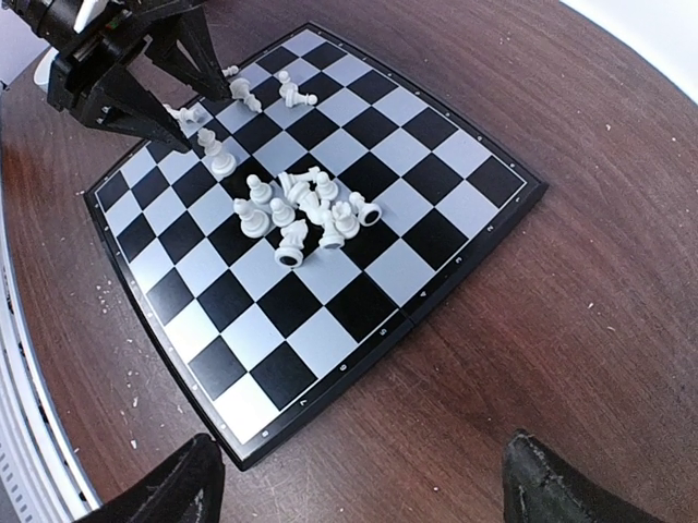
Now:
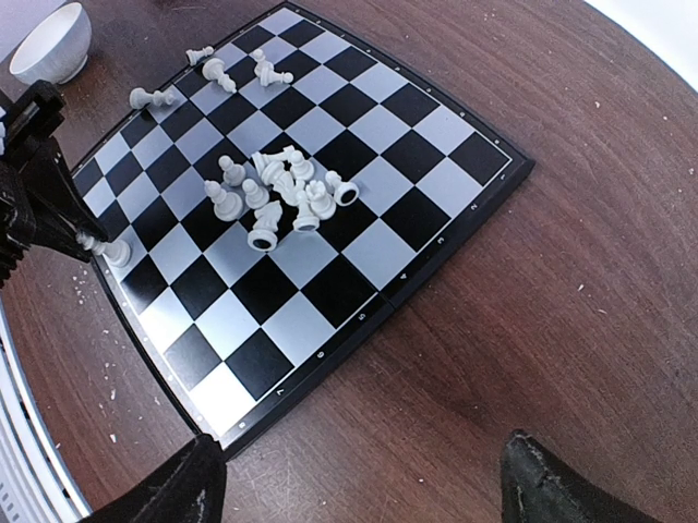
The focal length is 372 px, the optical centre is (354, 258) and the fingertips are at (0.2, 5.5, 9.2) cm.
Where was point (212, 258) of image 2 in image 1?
[238, 273]
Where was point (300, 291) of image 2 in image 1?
[324, 306]
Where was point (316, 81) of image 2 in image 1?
[339, 103]
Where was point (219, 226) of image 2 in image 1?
[246, 242]
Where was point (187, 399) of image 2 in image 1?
[211, 408]
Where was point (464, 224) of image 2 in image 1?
[480, 245]
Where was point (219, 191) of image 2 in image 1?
[247, 209]
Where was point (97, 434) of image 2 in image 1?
[117, 440]
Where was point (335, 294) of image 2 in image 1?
[358, 310]
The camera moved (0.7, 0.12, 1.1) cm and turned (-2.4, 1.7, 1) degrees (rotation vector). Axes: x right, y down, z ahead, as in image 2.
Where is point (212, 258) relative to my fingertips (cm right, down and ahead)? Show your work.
In image 1: (238, 273)
Lens distortion: too large to triangulate
Estimated depth ≈ 22.4 cm
Right of the camera ≈ -9.0 cm
Down from the camera ≈ 0.0 cm
From the fingertips = (right, down, depth) − fingertips = (-9.0, 0.0, 22.4) − (0.2, 5.5, 9.2) = (-9.2, -5.5, 13.2) cm
Would closing now pinch that exact spot? no
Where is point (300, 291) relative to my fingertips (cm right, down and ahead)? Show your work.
In image 1: (324, 306)
Lens distortion: small
Without the rotation = (324, 306) rotated by (2.4, -1.7, -1) degrees = (314, 291)
Shift in x = 314 − 300 = 14 px
Pixels from centre = 314 − 354 = -40 px
Depth = (focal length × move right − pixels from centre × move ahead) ÷ shift = (372 × 0.7 − (-40) × 1.1) ÷ 14 = (260.4 − (-44)) ÷ 14 = 304.4 ÷ 14 = 21.7 cm
Right of the camera = (x − centre x) × depth ÷ focal length = (300 − 354) × 21.7 ÷ 372 = -3.1 cm
Down from the camera = (y − centre y) × depth ÷ focal length = (291 − 258) × 21.7 ÷ 372 = 1.9 cm
From the fingertips = (right, down, depth) − fingertips = (-3.1, 1.9, 21.7) − (0.2, 5.5, 9.2) = (-3.3, -3.6, 12.5) cm
Would closing now pinch that exact spot? no
